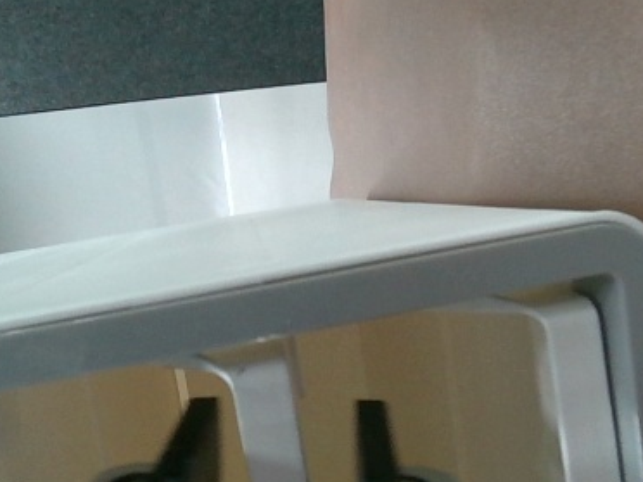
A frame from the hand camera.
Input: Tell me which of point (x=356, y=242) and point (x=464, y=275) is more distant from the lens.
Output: I'd go with point (x=356, y=242).
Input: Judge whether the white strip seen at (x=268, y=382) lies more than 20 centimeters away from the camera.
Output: no
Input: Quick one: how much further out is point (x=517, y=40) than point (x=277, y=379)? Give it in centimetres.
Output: 7.4 centimeters.
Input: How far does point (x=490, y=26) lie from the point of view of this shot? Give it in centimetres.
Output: Depth: 22.4 centimeters.
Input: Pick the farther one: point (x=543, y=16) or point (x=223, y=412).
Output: Point (x=543, y=16) is farther.
